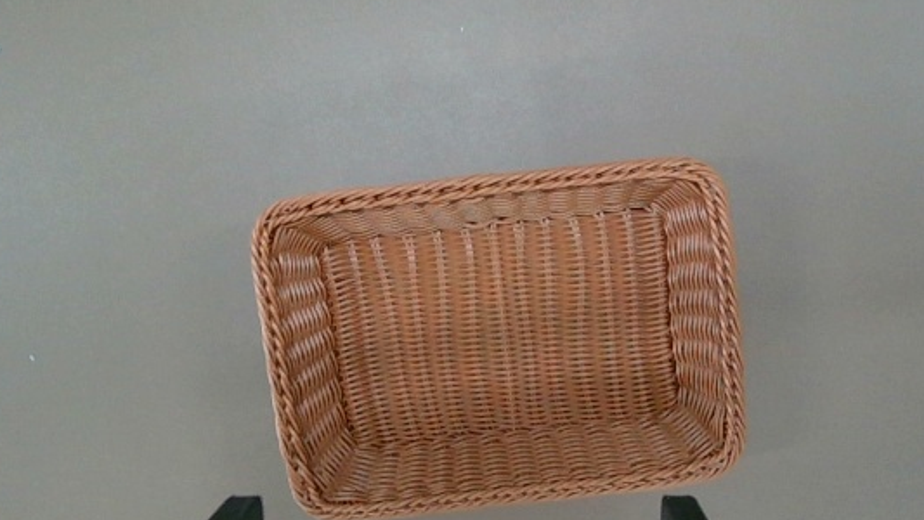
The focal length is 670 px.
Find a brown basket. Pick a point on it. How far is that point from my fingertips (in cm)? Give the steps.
Where the fingertips would meet: at (464, 511), depth ≈ 16.4 cm
Brown basket: at (488, 337), depth ≈ 54.3 cm
Forward = object depth - fingertip depth = 54.3 - 16.4 = 37.9 cm
Right of the fingertips ≈ -0.5 cm
Down from the fingertips ≈ 0.2 cm
Total distance = √(forward² + right² + down²) = √(37.9² + (-0.5)² + 0.2²) = 37.9 cm
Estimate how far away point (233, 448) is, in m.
0.55
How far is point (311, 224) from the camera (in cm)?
49.4
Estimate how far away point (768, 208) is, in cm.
54.4
